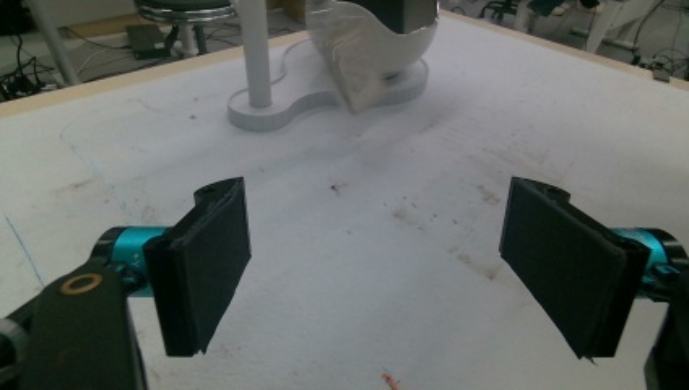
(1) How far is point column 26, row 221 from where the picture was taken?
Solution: Looks like 216 millimeters.
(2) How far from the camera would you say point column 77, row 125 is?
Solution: Estimated at 295 millimeters.
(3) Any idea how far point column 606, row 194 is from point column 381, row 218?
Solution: Looks like 191 millimeters.
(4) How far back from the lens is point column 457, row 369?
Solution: Close to 171 millimeters.
